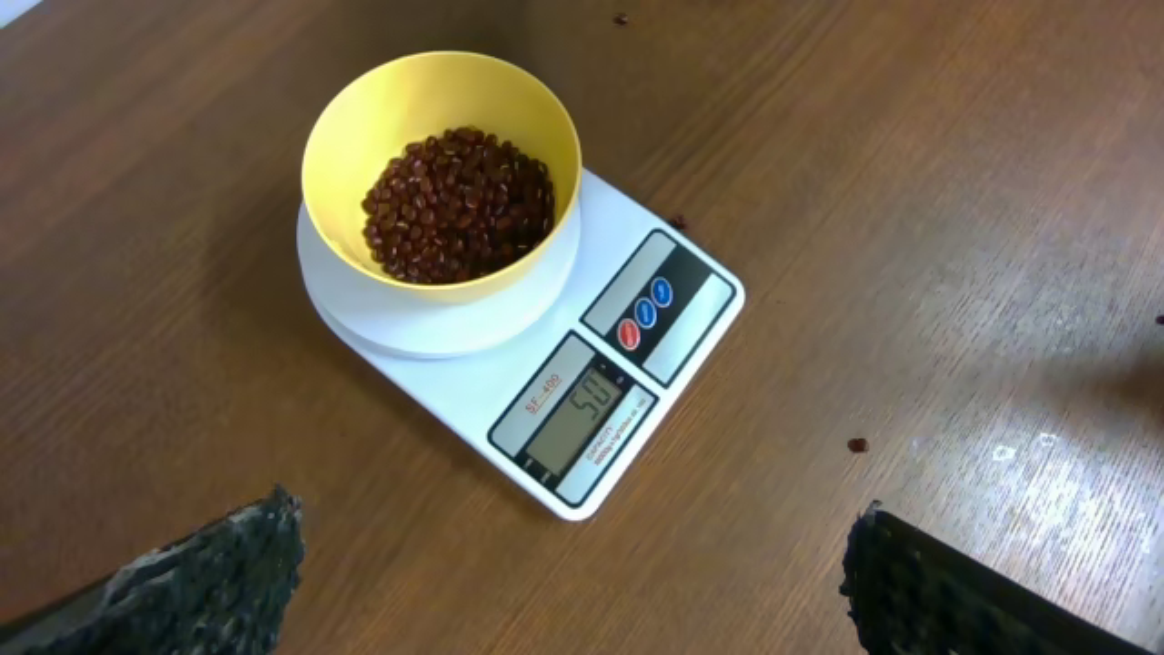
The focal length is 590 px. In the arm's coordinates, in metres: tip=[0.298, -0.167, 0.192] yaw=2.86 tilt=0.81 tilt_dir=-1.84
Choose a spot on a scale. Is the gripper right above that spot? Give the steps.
Scale: at (551, 366)
Where the gripper would land: (585, 541)
Gap right in the picture: about -0.017 m
Gap up in the picture: about 0.080 m
Picture right, in the arm's axes = (cos(yaw), sin(yaw)) = (cos(2.86), sin(2.86)) = (-0.961, 0.278)
Picture up, in the arm's axes = (-sin(yaw), cos(yaw)) = (-0.278, -0.961)
Move = gap right * picture right + gap up * picture up = -0.017 * (-0.961, 0.278) + 0.080 * (-0.278, -0.961) = (-0.006, -0.082) m
New position = tip + move = (0.298, -0.167) + (-0.006, -0.082) = (0.292, -0.249) m
Distance to move = sqrt((-0.006)^2 + (-0.082)^2) = 0.082 m
Lined up (within 0.02 m)? 0.082 >= 0.02, so no
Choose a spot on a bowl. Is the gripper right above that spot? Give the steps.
Bowl: at (433, 91)
Where the gripper would land: (585, 541)
Gap right in the picture: about -0.075 m
Gap up in the picture: about 0.204 m
Picture right, in the arm's axes = (cos(yaw), sin(yaw)) = (cos(2.86), sin(2.86)) = (-0.961, 0.278)
Picture up, in the arm's axes = (-sin(yaw), cos(yaw)) = (-0.278, -0.961)
Move = gap right * picture right + gap up * picture up = -0.075 * (-0.961, 0.278) + 0.204 * (-0.278, -0.961) = (0.015, -0.217) m
New position = tip + move = (0.298, -0.167) + (0.015, -0.217) = (0.313, -0.384) m
Distance to move = sqrt(0.015^2 + (-0.217)^2) = 0.218 m
Lined up (within 0.02 m)? 0.218 >= 0.02, so no
